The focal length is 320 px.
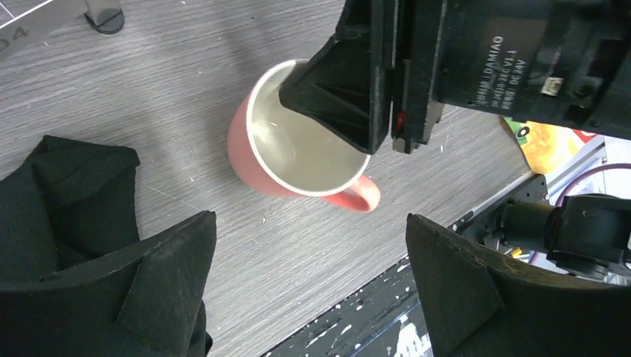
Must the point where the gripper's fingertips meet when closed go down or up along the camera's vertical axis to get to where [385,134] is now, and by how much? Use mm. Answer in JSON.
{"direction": "up", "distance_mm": 43}

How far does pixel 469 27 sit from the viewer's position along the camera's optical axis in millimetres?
123

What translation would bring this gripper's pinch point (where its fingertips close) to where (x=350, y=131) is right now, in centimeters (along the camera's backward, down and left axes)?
(-3.7, -4.6, -2.3)

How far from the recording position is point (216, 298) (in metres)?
0.273

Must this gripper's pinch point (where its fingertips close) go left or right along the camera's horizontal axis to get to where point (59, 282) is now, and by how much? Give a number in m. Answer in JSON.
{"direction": "left", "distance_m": 0.051}

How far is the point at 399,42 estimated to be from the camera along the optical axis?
134mm

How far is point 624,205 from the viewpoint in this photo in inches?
12.57

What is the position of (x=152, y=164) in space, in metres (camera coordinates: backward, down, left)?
(-0.244, -0.012, 0.124)

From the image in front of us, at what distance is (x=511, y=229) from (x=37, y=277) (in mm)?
481

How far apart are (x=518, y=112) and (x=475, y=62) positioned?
0.028 meters

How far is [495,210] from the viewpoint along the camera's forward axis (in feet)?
1.414

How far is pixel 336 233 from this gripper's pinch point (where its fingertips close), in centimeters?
18.1

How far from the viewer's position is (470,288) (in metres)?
0.087

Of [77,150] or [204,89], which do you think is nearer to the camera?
[77,150]

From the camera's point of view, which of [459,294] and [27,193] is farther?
[27,193]

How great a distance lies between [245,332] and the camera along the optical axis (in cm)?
28.7

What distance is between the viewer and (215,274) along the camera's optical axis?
0.271 metres

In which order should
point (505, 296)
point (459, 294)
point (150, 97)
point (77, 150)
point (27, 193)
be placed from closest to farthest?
point (505, 296), point (459, 294), point (27, 193), point (77, 150), point (150, 97)

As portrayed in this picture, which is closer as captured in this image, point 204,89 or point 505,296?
point 505,296

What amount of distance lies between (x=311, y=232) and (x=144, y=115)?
0.572ft

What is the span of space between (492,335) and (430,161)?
32.3 centimetres

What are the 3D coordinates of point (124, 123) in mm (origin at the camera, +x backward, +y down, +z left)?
(-233, -42, 139)

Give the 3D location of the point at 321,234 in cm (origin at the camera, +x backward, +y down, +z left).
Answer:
(-31.7, 5.3, -0.6)

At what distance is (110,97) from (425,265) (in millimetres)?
235

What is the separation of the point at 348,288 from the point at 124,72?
0.279m

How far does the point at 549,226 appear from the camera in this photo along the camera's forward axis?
0.383 m

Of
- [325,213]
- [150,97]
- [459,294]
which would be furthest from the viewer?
[325,213]
